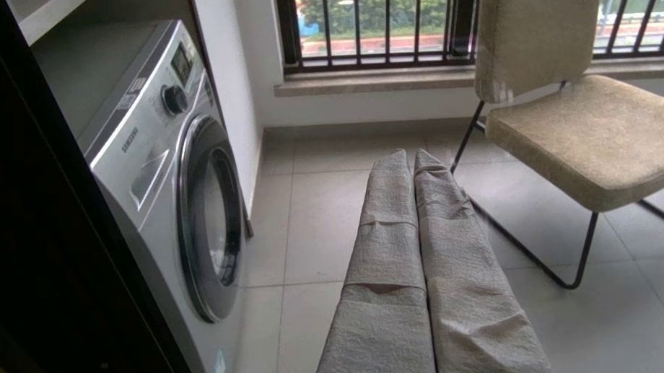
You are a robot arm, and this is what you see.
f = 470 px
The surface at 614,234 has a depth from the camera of 1.58 meters.
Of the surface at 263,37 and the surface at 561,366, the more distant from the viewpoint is the surface at 263,37.
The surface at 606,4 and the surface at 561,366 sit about 1.52 meters from each other.
